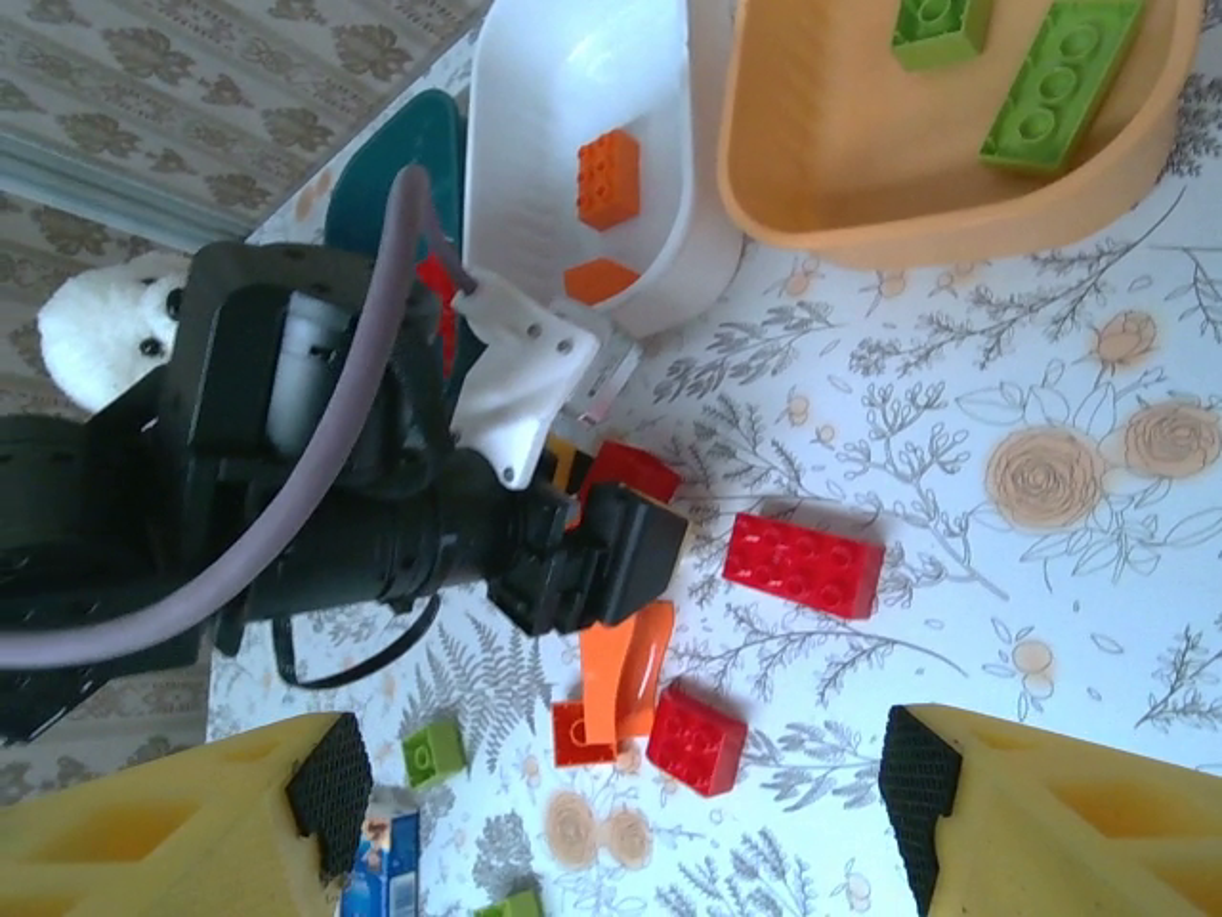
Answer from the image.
### Were both items moved onto the same ray from the camera without changing their distances, which would be the occluder, the lime green lego at <1058, 90> or the green brick at <434, 755>?
The lime green lego.

### Say someone nudges the lime green lego at <1058, 90> straight toward the middle of the picture. Would it slide left or right?
Left.

### If the image is given a quarter turn clockwise, would the red lego at <821, 572> end up below or above the lime green lego at <1058, 90>?
Above.

### When painting this scene from back to front, would the green brick at <434, 755> be painted after the red lego at <821, 572>?
No.

### Which way should a wrist camera swing, left or right, to re-center its view from the red lego at <821, 572> to the green brick at <434, 755>?
Left.

### If the photo were rotated 90 degrees clockwise, which would be further left: the red lego at <821, 572> or the small red block at <575, 753>?
The small red block.

